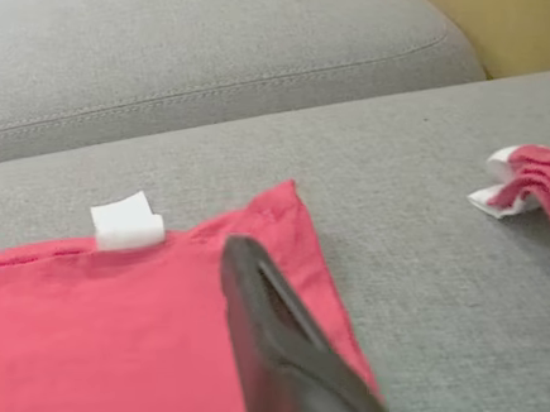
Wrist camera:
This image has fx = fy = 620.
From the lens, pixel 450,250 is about 24 centimetres away.
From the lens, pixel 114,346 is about 20 centimetres away.
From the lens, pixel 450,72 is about 56 centimetres away.
